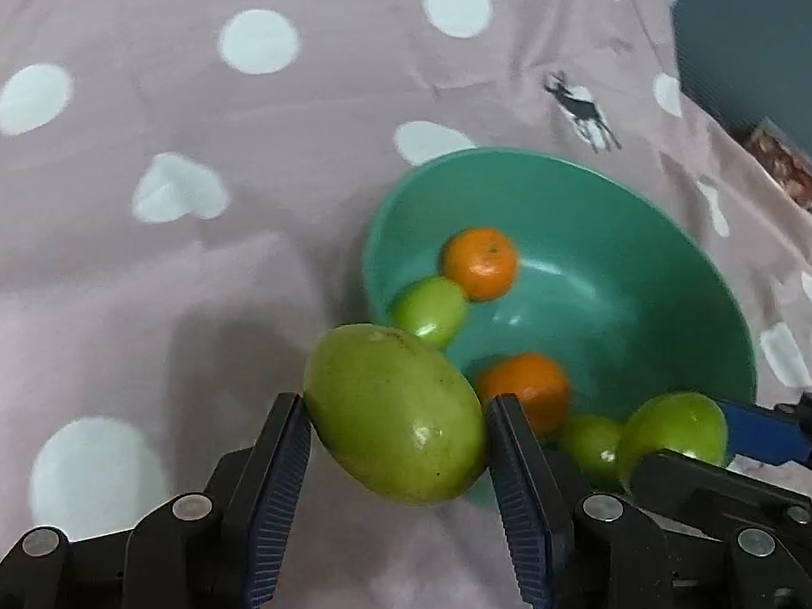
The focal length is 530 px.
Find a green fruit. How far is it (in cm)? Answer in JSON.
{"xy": [393, 410], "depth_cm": 10.0}
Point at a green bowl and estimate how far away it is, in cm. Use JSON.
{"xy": [612, 293], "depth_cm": 32.1}
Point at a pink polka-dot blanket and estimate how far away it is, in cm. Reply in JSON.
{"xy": [63, 142], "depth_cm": 31.3}
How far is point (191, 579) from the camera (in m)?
0.063
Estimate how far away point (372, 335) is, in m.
0.114
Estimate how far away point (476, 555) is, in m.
0.189
